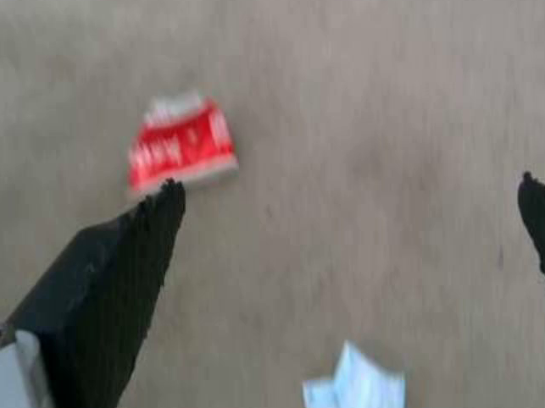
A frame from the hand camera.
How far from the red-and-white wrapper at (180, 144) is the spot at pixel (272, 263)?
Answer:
about 19.9 cm
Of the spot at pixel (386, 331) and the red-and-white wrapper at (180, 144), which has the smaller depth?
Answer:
the spot at pixel (386, 331)
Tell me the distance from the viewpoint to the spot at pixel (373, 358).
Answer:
about 46.9 cm
